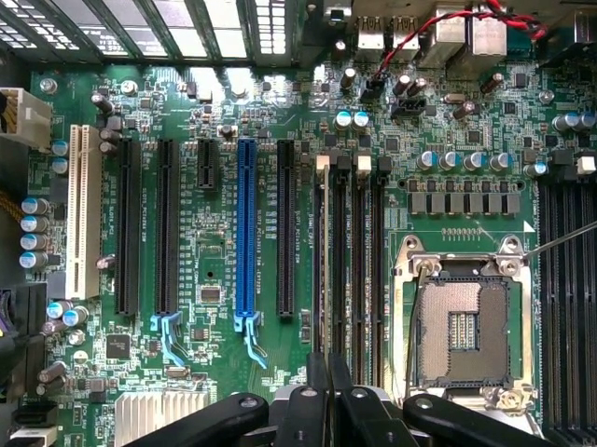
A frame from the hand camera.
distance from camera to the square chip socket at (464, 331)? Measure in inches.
around 7.8 inches
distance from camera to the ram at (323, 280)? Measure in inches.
around 7.7 inches
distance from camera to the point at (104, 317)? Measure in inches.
around 7.6 inches
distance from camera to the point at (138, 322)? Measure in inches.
around 7.6 inches
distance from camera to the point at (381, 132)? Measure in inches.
around 7.9 inches
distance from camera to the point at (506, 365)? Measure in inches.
around 7.8 inches
